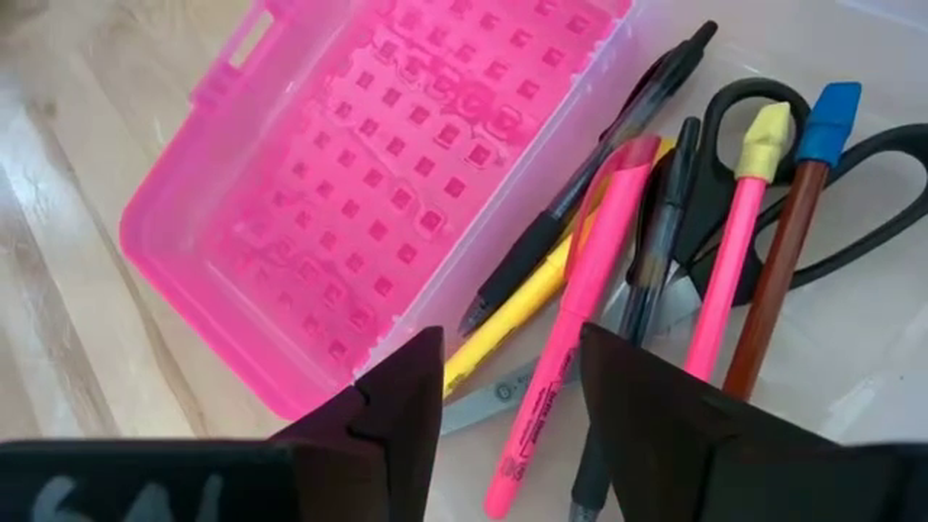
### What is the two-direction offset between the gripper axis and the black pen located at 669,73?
Right: 59 mm; up: 60 mm.

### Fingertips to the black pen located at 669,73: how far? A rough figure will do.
116 mm.

